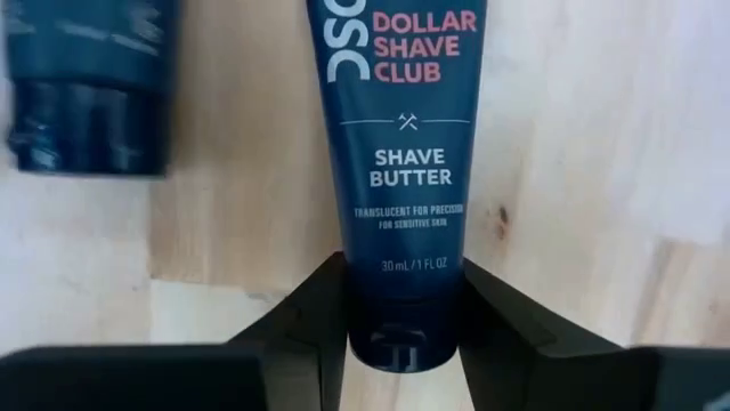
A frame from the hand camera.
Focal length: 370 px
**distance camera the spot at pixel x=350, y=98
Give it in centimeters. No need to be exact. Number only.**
8

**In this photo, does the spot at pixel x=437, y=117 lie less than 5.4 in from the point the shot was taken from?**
yes

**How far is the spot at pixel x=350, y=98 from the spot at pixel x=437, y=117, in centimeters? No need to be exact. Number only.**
2

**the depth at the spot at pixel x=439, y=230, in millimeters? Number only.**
81

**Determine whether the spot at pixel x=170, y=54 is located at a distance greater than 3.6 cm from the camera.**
yes

